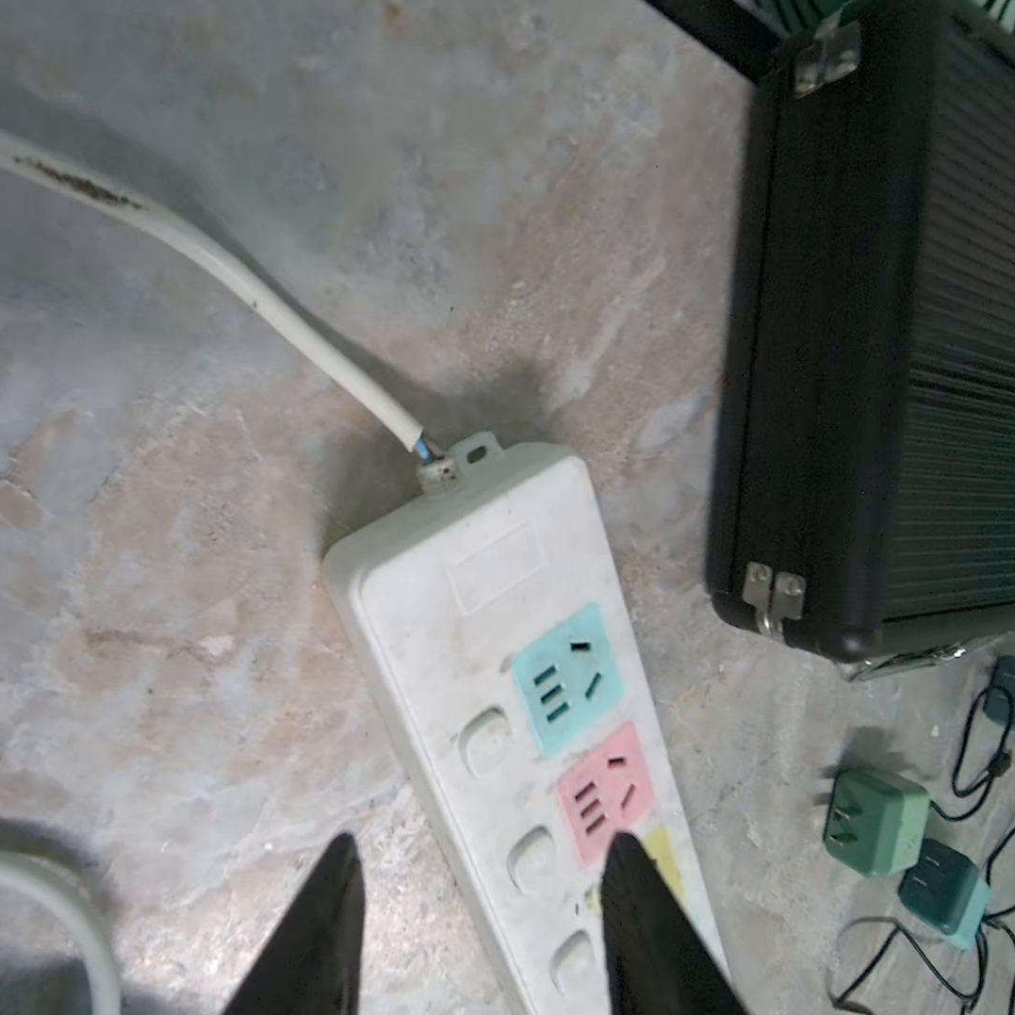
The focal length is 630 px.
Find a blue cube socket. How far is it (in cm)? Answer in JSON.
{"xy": [566, 679], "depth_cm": 19.4}
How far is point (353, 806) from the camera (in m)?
0.196
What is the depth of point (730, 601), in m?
0.247
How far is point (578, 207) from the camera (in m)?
0.214
